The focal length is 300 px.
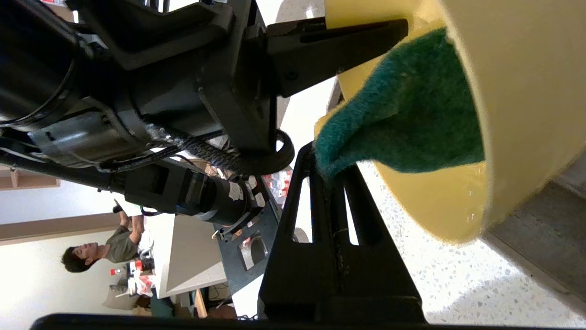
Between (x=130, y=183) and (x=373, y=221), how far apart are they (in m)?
0.400

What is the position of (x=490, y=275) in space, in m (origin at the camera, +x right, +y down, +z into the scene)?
(0.148, 0.083, 0.223)

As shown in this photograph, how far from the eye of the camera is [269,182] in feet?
1.899

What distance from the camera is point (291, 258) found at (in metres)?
0.079

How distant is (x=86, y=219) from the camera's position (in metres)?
3.188

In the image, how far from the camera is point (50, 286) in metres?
3.089

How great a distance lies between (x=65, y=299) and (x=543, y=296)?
4.211m

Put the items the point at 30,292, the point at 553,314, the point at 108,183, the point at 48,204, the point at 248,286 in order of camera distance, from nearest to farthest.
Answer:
the point at 553,314 < the point at 108,183 < the point at 248,286 < the point at 30,292 < the point at 48,204

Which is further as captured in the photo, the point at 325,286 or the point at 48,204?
the point at 48,204

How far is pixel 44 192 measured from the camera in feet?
13.552

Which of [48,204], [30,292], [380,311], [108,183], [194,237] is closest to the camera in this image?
[380,311]

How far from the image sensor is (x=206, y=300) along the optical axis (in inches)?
73.73

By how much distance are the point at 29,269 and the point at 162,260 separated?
8.020ft

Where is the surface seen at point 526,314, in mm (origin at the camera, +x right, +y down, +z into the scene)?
(161, 103, 205)

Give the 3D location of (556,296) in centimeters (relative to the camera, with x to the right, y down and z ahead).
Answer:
(16.9, 8.4, 19.0)

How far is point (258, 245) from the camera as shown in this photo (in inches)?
21.94

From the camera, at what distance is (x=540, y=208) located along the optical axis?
0.942 feet

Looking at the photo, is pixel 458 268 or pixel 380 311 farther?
pixel 458 268

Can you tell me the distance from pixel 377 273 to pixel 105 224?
12.172ft

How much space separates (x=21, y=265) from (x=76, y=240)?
1.558 ft

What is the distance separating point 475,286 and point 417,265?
0.173 feet

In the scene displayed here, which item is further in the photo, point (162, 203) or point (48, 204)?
point (48, 204)

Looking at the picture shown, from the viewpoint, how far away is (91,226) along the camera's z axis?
122.28 inches
